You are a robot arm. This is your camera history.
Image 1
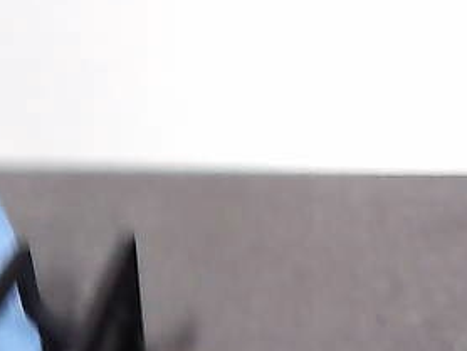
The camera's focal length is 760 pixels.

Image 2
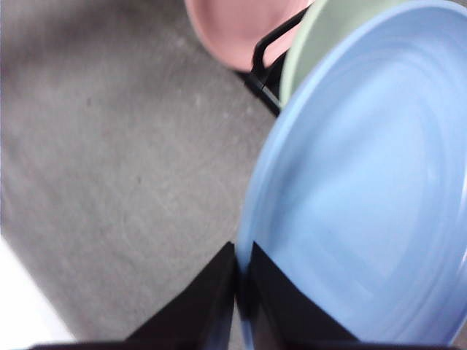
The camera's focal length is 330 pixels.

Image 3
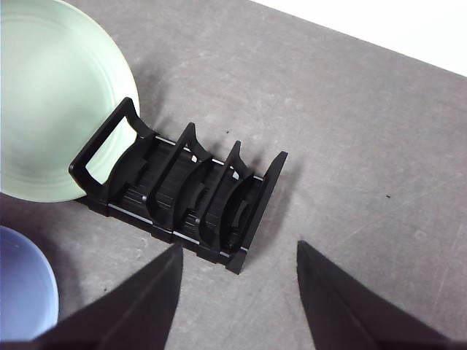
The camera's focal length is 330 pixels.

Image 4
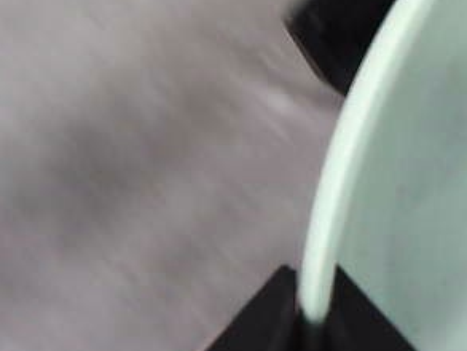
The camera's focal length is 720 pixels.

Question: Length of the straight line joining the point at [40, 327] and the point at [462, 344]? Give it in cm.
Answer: In the real scene, the point at [40, 327] and the point at [462, 344] are separated by 34.4cm, point to point.

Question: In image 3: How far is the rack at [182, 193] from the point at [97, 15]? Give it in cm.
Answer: The distance of the rack at [182, 193] from the point at [97, 15] is about 36.6cm.

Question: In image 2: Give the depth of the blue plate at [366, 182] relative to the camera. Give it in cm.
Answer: From the lens, the blue plate at [366, 182] is about 15.4cm away.

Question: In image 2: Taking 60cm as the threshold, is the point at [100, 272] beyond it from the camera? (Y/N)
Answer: N.

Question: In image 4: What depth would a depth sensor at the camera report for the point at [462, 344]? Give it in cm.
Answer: From the look of it, the point at [462, 344] is 14.8cm from the camera.

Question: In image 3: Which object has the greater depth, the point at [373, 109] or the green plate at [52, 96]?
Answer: Ranking the point at [373, 109] and the green plate at [52, 96] by depth, the farther comes out as the point at [373, 109].

